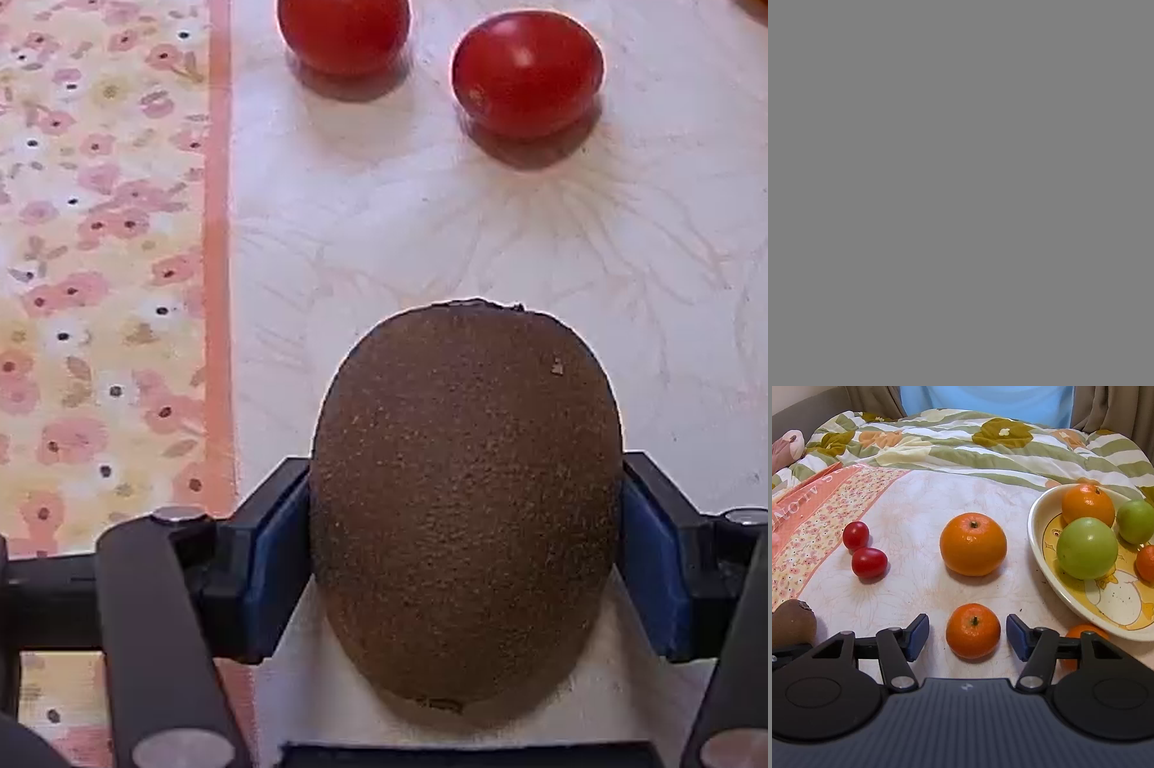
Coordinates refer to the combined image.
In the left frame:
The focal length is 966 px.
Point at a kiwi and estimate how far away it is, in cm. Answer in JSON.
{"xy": [467, 515], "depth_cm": 12.4}
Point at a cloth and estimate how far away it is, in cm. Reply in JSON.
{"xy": [743, 297], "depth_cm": 19.7}
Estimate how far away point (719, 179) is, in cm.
21.5
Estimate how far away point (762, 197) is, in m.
0.212
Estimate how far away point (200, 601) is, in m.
0.100
